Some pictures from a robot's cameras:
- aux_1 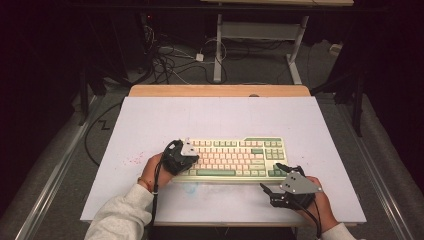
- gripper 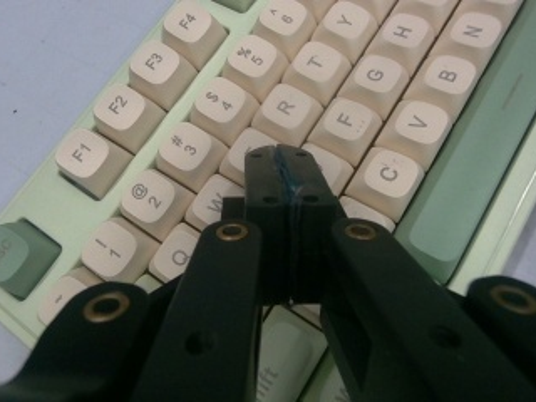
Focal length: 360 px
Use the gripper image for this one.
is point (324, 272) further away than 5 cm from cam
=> Yes.
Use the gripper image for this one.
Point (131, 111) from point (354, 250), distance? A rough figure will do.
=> Approximately 8 cm.
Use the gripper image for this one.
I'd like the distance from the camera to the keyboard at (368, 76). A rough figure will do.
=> Approximately 12 cm.
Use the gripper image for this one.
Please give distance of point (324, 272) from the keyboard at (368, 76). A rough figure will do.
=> Approximately 7 cm.
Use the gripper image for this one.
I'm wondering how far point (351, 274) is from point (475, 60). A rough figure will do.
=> Approximately 9 cm.
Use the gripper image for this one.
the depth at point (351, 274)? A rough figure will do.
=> Approximately 7 cm.
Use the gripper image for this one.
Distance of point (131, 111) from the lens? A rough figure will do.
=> Approximately 12 cm.
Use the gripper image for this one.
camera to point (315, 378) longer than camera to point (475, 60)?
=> No.
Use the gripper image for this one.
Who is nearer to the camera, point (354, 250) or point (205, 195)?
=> Point (354, 250).
